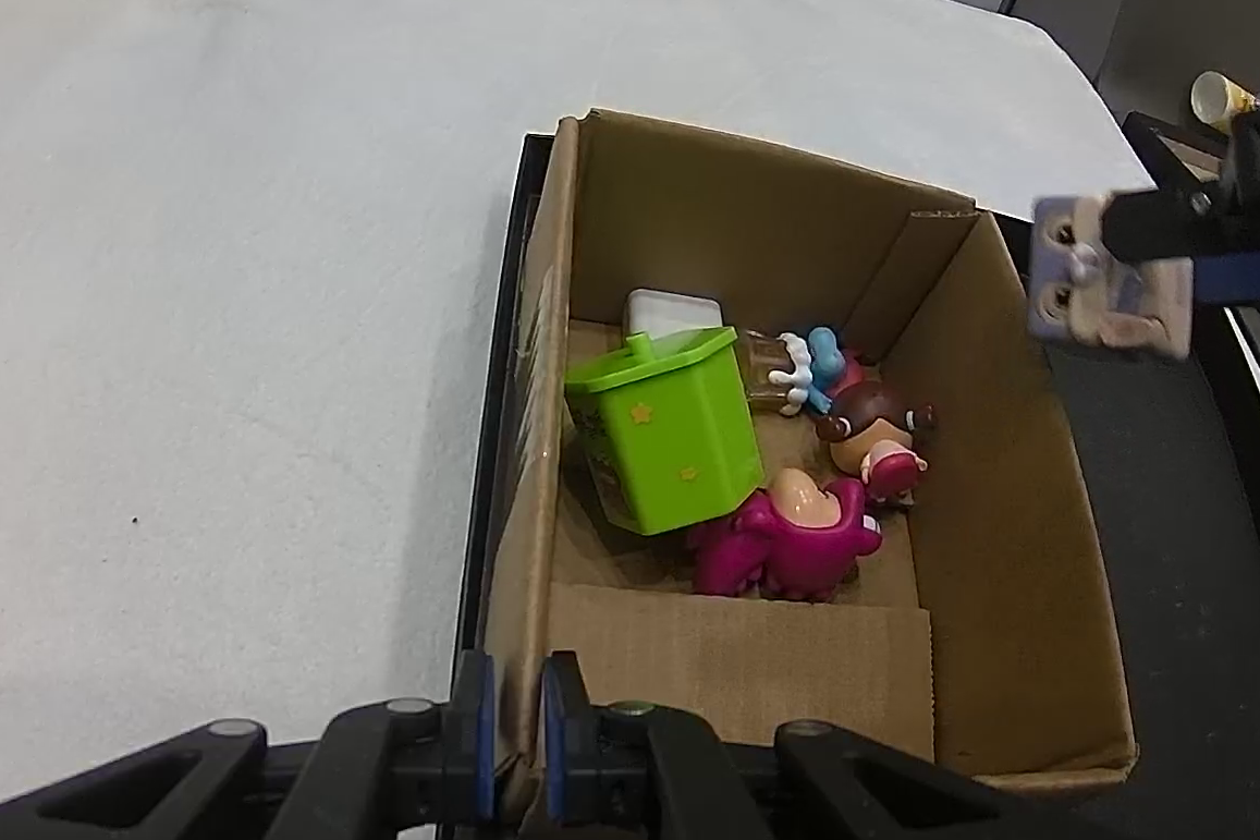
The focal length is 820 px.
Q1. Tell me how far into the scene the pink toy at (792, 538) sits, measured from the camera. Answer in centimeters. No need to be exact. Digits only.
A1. 24

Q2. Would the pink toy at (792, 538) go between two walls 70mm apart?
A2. Yes.

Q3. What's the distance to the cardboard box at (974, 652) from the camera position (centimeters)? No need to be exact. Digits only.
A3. 22

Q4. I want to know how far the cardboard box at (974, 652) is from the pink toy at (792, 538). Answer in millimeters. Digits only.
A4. 71

